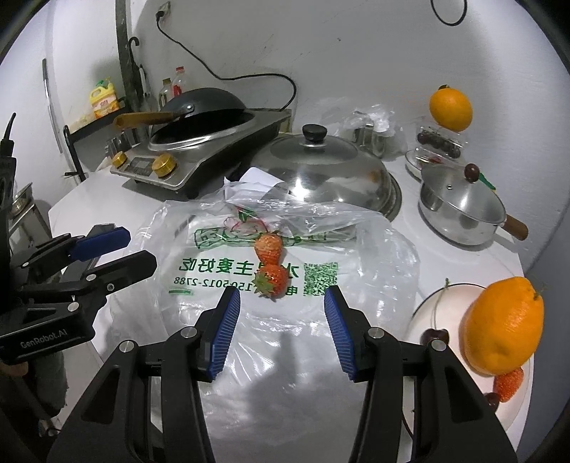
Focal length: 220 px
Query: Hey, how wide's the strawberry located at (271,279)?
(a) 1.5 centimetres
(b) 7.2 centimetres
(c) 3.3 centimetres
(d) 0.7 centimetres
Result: c
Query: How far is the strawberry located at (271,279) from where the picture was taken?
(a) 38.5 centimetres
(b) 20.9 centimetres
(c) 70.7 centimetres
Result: b
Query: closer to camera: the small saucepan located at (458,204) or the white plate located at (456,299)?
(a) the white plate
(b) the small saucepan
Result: a
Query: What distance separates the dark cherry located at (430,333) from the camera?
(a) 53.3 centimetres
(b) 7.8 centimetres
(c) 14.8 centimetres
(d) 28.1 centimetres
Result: c
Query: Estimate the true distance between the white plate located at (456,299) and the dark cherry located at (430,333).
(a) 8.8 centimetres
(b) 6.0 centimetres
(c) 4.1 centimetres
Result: b
